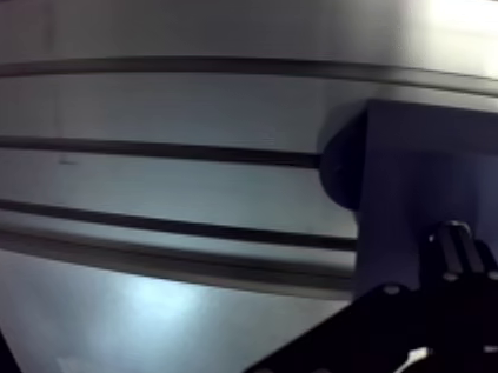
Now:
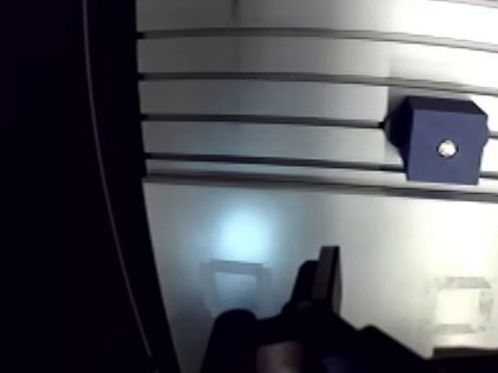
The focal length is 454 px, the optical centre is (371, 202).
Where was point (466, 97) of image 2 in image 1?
[496, 105]
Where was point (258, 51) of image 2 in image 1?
[84, 18]
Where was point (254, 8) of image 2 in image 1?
out of view
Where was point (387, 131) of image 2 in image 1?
[326, 173]
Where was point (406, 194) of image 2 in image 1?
hidden
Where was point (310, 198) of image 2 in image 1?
[191, 290]
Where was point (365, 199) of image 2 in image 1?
[290, 298]
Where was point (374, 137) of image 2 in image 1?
[302, 184]
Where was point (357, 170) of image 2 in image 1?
[273, 243]
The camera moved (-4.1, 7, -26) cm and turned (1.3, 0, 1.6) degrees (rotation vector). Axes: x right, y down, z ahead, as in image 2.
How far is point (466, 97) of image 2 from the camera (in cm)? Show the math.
Same point in image 1: (496, 105)
Lens distortion: too large to triangulate
Depth: about 48.8 cm
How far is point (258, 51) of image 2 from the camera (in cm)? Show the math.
Same point in image 1: (84, 18)
Lens distortion: too large to triangulate
Depth: about 46.3 cm
